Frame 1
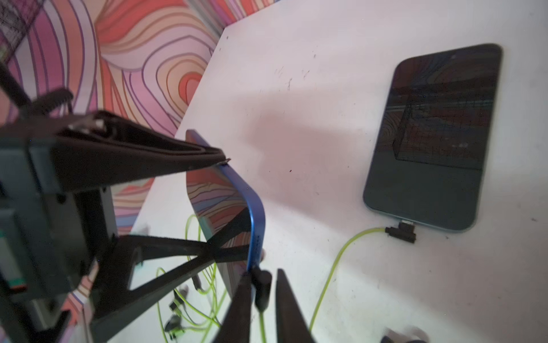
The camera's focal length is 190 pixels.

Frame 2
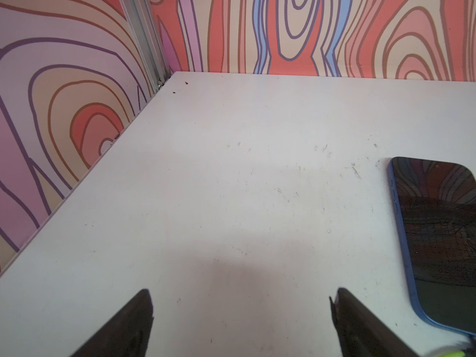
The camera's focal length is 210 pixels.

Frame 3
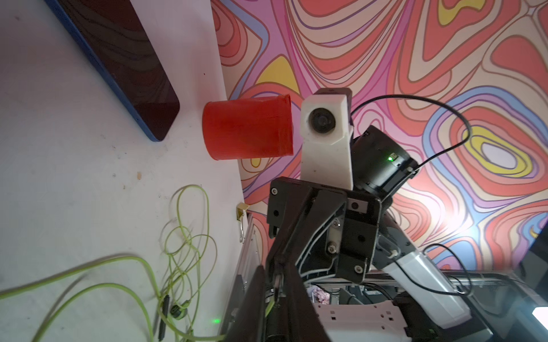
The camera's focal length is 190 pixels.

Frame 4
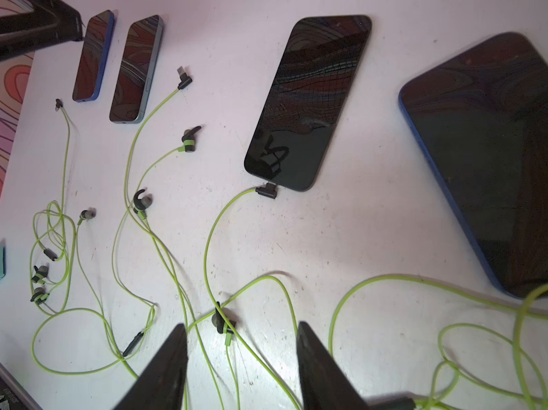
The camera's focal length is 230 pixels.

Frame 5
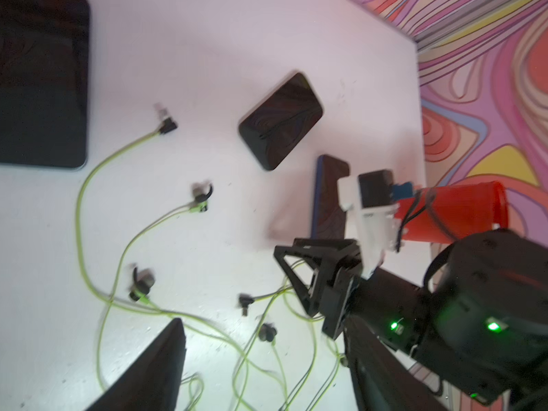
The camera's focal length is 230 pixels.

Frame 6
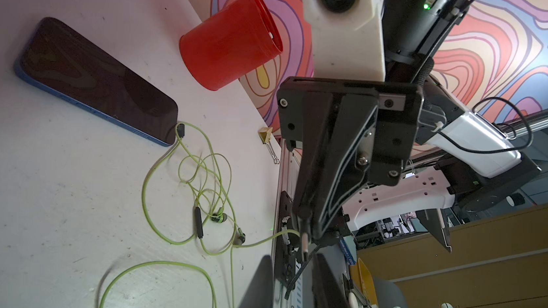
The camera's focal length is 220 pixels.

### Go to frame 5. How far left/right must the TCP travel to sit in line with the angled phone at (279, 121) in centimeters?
2.1 right

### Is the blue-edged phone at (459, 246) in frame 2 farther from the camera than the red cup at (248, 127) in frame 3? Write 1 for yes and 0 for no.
0

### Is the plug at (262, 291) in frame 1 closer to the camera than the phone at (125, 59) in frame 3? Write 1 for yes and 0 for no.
1

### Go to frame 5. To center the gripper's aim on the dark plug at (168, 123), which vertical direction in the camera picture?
up

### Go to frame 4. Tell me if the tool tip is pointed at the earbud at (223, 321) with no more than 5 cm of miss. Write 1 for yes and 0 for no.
0

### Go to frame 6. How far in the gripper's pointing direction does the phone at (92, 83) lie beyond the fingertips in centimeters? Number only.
16.0

